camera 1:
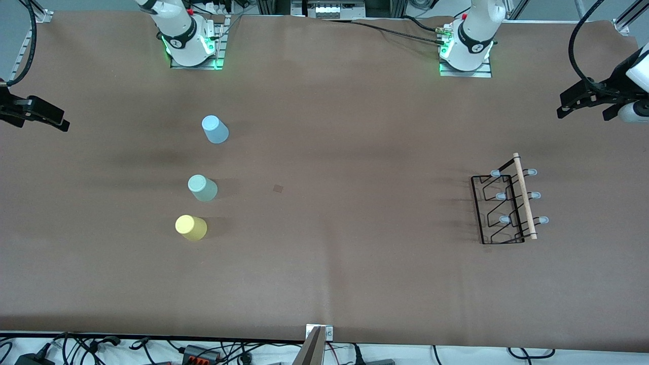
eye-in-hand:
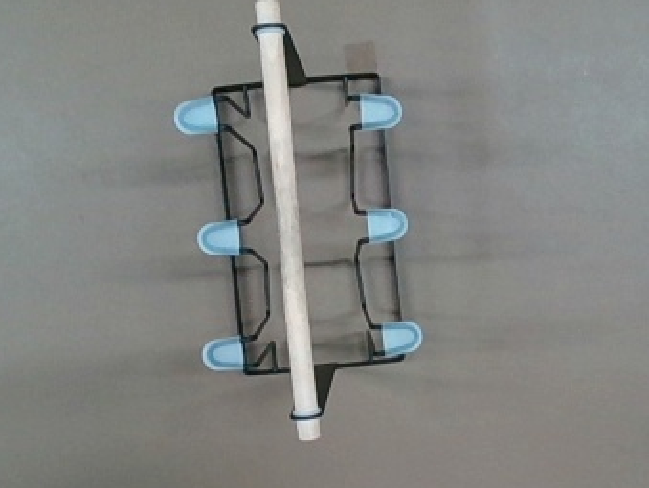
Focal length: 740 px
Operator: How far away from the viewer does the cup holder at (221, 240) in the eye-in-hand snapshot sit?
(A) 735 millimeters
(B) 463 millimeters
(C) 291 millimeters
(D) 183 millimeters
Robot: (B) 463 millimeters
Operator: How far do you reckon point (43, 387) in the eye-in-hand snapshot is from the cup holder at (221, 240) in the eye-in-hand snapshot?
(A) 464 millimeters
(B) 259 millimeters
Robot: (B) 259 millimeters
